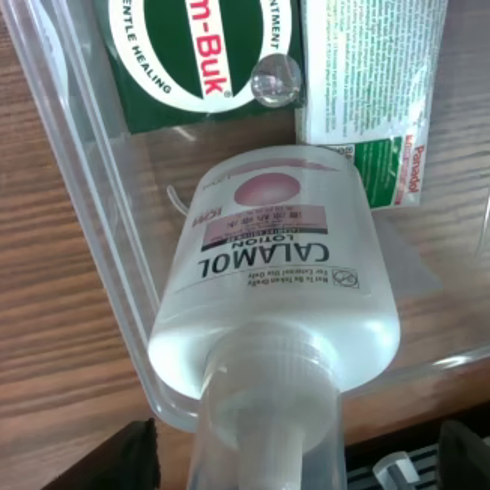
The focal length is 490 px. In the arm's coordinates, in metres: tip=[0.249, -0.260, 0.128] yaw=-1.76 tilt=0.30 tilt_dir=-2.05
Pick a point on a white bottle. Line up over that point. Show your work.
White bottle: at (277, 328)
Where the gripper would land: (295, 444)
Offset right in the image ≈ 0.002 m
Offset up in the image ≈ 0.011 m
Image right, in the arm's axes = (cos(yaw), sin(yaw)) = (cos(-1.76), sin(-1.76)) = (-0.188, -0.982)
Image up, in the arm's axes = (-sin(yaw), cos(yaw)) = (0.982, -0.188)
Move = offset right × image right + offset up × image up = 0.002 × (-0.188, -0.982) + 0.011 × (0.982, -0.188) = (0.010, -0.004) m
New position = tip + move = (0.249, -0.260) + (0.010, -0.004) = (0.259, -0.264) m
Length of the move = √(0.010² + (-0.004)²) = 0.011 m
Lined up before moving (within 0.02 m)? 0.011 < 0.02, so yes
